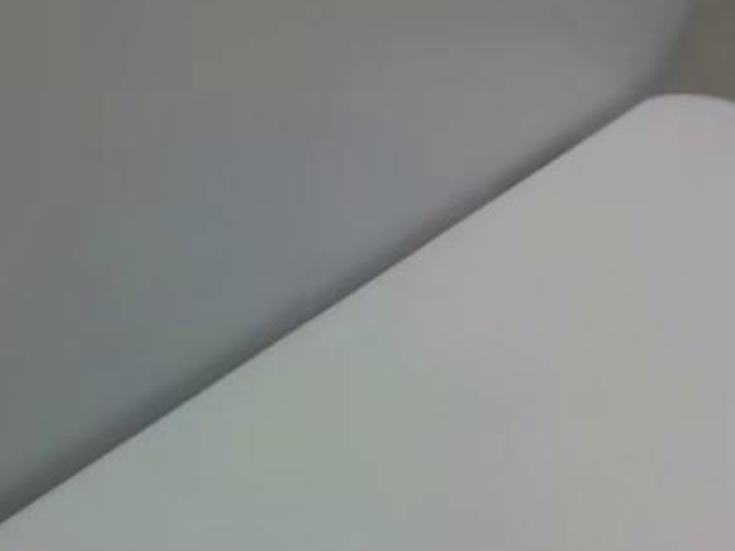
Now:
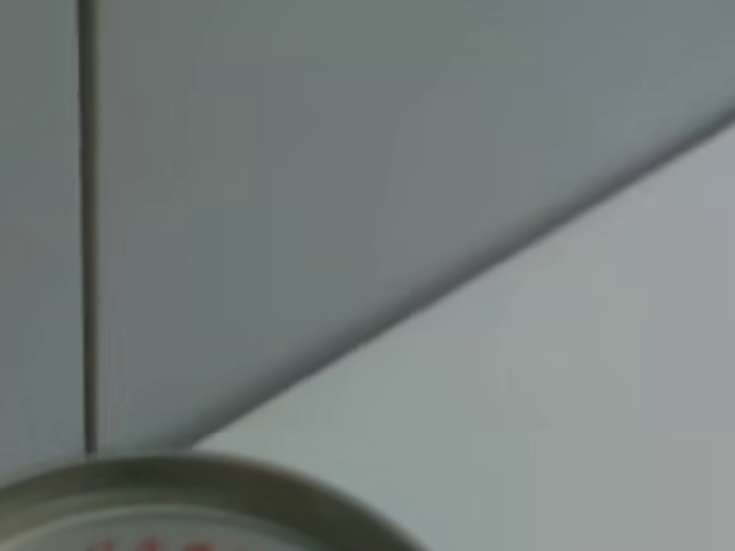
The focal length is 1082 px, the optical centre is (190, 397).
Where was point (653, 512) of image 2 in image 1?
[486, 519]
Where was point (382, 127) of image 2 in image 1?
[128, 144]
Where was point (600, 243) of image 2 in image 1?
[400, 289]
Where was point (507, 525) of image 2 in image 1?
out of view
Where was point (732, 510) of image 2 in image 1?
[565, 507]
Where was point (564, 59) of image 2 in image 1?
[312, 91]
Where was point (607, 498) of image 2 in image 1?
[437, 512]
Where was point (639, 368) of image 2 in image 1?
[453, 390]
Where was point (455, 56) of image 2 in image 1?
[190, 73]
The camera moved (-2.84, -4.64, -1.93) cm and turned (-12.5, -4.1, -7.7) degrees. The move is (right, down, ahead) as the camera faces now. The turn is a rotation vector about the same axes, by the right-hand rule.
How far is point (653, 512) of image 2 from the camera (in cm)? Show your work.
Same point in image 1: (486, 519)
Lens distortion: small
Without the rotation = (486, 519) rotated by (12.5, 4.1, 7.7) degrees = (566, 327)
Disparity in y = 327 - 512 = -185 px
Pixels from centre = 327 - 397 = -70 px
Depth = (focal length * move down - pixels from centre * move ahead) / disparity = (1082 * (-4.64) - (-70) * (-1.93)) / (-185) = (-5020.48 - 135.1) / (-185) = -5155.58 / (-185) = 27.9 cm
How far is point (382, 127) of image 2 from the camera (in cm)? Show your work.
Same point in image 1: (128, 144)
Lens distortion: small
Without the rotation = (128, 144) rotated by (12.5, 4.1, 7.7) degrees = (258, -123)
Disparity in y = -123 - 127 = -250 px
Pixels from centre = -123 - 397 = -520 px
Depth = (focal length * move down - pixels from centre * move ahead) / disparity = (1082 * (-4.64) - (-520) * (-1.93)) / (-250) = (-5020.48 - 1003.6) / (-250) = -6024.08 / (-250) = 24.1 cm
